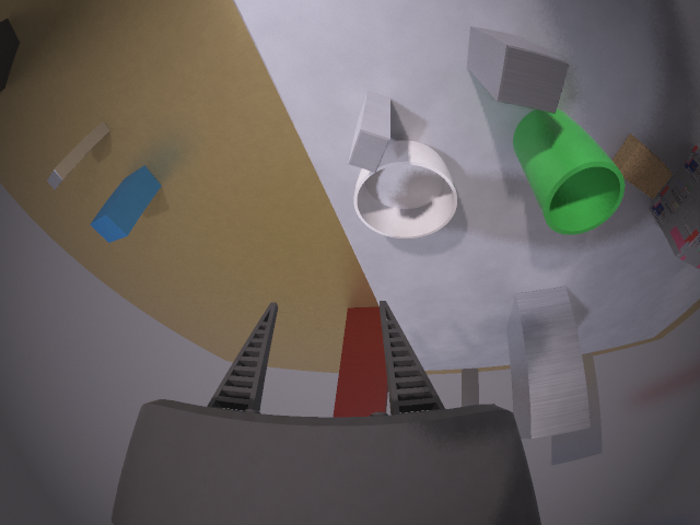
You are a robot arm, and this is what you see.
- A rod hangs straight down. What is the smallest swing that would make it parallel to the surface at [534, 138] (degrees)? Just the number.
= 2
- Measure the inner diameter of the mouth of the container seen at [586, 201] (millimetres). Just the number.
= 50
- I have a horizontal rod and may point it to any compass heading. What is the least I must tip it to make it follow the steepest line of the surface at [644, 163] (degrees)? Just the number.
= 0
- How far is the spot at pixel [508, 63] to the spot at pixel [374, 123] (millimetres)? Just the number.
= 71
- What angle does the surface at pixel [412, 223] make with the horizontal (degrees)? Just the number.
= 86
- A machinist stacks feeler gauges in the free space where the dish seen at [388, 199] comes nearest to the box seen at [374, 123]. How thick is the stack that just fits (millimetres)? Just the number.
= 11
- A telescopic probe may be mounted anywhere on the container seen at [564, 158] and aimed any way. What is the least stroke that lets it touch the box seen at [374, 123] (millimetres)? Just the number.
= 87
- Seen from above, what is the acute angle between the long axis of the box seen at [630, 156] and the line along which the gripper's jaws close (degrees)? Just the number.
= 7
